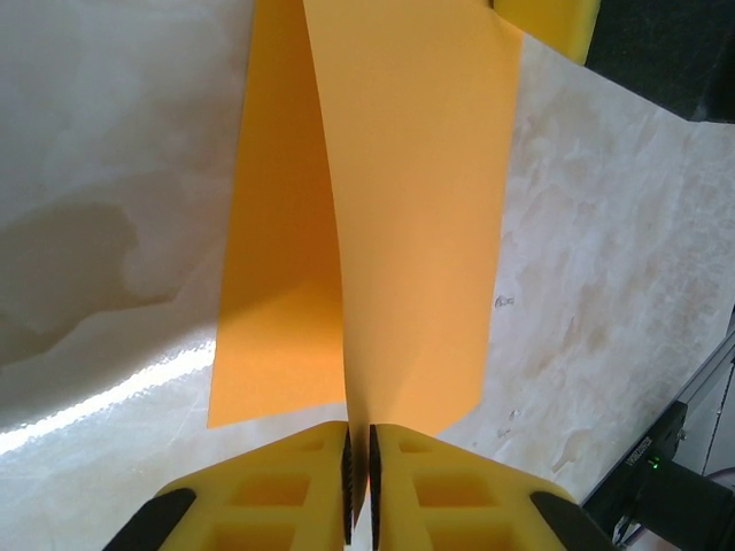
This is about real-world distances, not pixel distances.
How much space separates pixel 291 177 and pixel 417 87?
4.9cm

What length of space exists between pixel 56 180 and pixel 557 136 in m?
0.178

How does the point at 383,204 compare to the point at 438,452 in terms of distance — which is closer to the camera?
the point at 438,452

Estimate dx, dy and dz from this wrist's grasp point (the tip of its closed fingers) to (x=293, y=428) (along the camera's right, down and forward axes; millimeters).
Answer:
(-21, 12, 45)

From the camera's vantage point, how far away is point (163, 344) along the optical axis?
0.348ft

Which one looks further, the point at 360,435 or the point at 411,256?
the point at 411,256

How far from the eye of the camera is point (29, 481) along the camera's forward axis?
0.313 feet

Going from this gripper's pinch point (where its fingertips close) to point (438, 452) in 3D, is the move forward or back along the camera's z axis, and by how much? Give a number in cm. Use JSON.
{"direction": "back", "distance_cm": 1.8}

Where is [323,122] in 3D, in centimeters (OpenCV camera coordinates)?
(-0.9, -4.1, 11.7)

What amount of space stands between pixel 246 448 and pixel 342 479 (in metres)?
0.063

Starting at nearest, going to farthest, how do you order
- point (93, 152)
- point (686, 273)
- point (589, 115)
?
point (93, 152)
point (589, 115)
point (686, 273)

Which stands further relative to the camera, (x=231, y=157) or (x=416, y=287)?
(x=416, y=287)

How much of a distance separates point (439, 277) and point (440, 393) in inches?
1.99

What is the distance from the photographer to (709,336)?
0.466 metres

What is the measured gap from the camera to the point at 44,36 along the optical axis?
0.078 metres

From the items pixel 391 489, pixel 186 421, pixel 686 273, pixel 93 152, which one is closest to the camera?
pixel 391 489

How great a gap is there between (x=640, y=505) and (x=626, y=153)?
310mm

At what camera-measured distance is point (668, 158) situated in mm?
268

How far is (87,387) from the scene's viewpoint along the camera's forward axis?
98mm

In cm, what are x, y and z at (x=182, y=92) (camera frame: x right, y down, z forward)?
(-3.7, -3.9, 9.4)

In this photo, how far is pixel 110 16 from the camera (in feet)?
0.272

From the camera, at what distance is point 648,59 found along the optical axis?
114mm

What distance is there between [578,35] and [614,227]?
0.156 meters

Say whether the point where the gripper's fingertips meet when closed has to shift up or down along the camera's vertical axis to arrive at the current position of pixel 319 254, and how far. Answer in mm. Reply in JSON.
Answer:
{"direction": "up", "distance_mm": 41}

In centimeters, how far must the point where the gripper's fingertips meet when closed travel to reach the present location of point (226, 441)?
5.0

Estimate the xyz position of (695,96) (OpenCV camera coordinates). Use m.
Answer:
(0.085, -0.046, 0.114)

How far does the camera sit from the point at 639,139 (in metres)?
0.236
